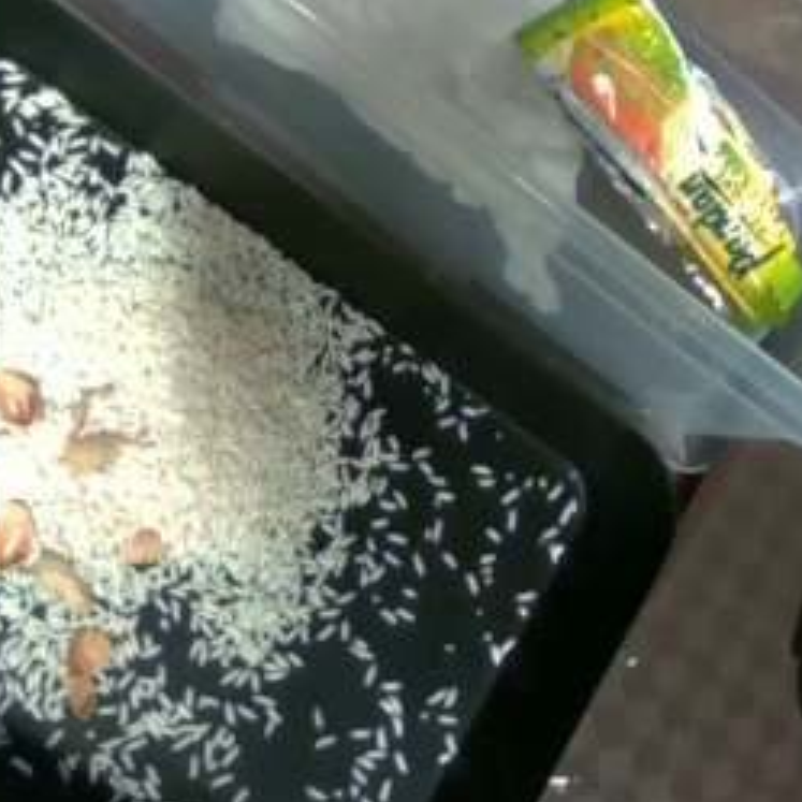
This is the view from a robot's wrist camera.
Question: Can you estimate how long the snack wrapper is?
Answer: approximately 13.3 centimeters

